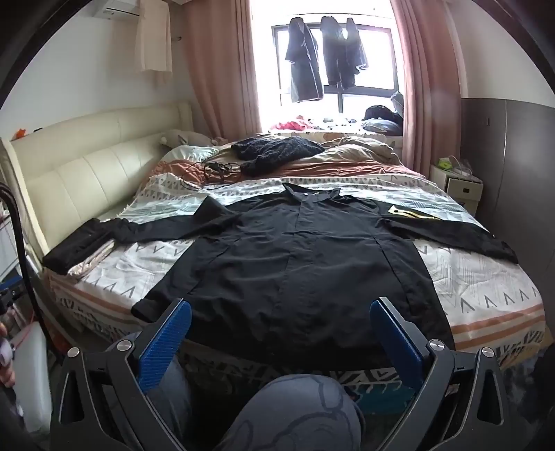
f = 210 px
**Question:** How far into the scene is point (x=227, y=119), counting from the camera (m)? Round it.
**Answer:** About 1.74 meters.

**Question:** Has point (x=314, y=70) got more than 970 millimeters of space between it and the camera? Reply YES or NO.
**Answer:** YES.

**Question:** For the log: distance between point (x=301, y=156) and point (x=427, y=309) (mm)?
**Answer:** About 1119 millimeters.

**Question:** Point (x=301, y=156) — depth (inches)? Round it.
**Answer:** About 48 inches.

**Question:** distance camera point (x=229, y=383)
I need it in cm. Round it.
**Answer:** About 37 centimeters.

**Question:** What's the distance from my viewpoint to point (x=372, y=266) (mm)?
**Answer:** About 424 millimeters.

